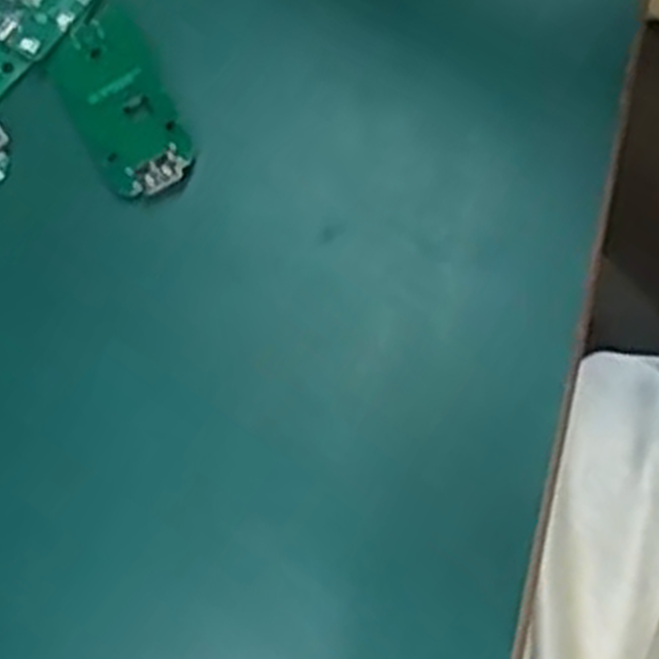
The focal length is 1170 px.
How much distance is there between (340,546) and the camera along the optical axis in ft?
1.103

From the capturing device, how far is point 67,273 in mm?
355

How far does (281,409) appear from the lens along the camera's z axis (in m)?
0.348

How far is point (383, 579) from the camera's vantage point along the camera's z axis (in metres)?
0.335

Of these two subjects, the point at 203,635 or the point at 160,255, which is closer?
the point at 203,635

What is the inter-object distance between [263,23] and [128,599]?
0.184 m

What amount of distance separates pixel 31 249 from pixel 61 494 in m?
0.076

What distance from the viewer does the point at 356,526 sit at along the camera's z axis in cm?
33.9

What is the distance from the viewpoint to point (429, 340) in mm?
353

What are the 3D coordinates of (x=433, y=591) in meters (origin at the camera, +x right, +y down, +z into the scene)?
(0.029, 0.074, 0.336)

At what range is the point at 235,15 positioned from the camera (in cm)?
37.4

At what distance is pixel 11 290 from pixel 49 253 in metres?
0.016

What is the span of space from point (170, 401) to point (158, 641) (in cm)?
6.7

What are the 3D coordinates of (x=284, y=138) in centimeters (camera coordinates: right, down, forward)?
(-1.4, -6.0, 36.3)

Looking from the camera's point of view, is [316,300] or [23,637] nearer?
[23,637]

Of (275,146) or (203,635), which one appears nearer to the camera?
(203,635)

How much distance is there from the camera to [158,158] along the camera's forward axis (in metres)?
0.356

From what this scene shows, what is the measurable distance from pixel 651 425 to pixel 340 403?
7.57 inches

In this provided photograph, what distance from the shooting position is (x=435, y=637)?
0.331 metres

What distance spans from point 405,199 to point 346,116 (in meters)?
0.034

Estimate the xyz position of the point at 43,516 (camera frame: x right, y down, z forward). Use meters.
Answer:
(-0.080, 0.052, 0.330)
